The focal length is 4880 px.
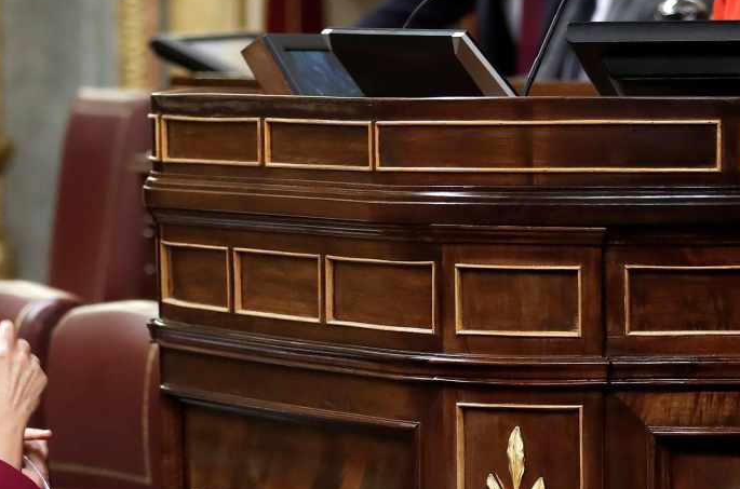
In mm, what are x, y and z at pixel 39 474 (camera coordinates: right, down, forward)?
(-333, 232, 4911)

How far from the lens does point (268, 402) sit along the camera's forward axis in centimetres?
538

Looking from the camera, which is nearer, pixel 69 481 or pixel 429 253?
pixel 429 253

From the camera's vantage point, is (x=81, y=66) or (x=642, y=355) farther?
(x=81, y=66)

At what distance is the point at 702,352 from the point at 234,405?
84cm

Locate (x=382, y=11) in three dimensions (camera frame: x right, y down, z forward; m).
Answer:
(0.02, -0.45, 9.33)

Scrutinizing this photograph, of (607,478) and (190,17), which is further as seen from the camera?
(190,17)

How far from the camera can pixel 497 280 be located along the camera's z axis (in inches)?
191

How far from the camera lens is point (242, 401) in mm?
5462

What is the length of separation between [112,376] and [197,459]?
1461 millimetres

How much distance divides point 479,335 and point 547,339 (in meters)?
0.07

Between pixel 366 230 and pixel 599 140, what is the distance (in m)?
0.33

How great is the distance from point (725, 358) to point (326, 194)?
53 cm

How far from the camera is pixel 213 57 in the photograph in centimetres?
809

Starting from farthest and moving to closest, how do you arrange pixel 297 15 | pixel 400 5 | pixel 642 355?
pixel 297 15, pixel 400 5, pixel 642 355

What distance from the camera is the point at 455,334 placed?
4.87 meters

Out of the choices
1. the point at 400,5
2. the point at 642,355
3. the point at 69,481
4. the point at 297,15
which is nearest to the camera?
the point at 642,355

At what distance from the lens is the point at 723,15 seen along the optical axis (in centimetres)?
592

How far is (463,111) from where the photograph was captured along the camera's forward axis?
4.85m

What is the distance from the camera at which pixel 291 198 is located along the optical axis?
5.21 meters

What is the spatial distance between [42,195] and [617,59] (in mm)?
10541

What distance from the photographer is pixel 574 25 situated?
5030 millimetres

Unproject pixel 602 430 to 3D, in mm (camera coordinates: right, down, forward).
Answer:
(229, 183, 4824)
